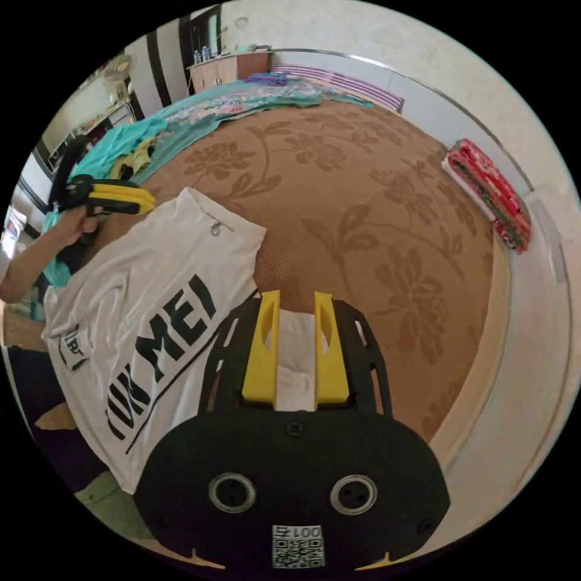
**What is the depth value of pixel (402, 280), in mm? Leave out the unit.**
338

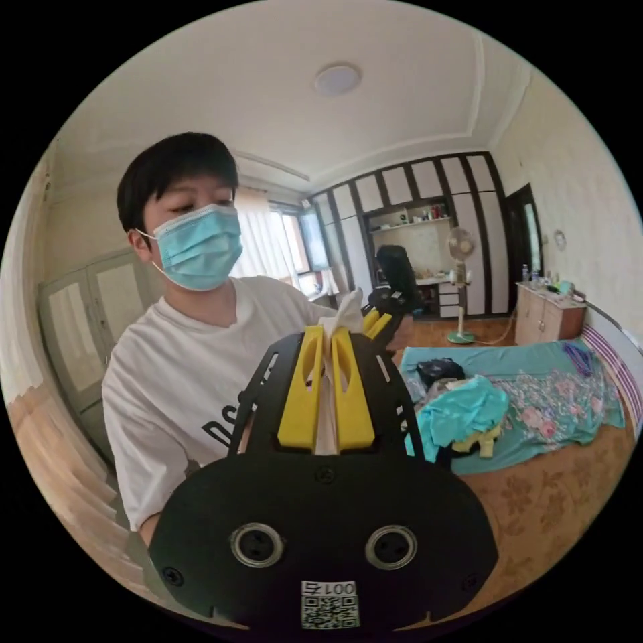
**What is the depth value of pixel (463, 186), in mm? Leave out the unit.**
2473

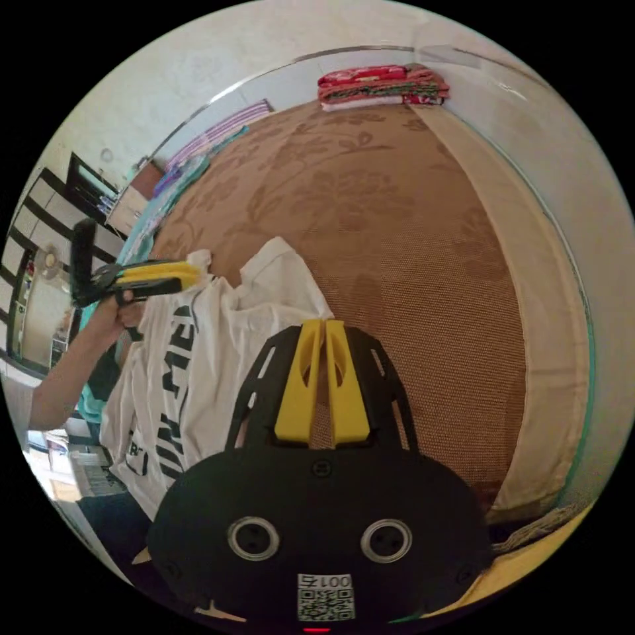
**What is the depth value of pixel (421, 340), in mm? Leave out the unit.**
206

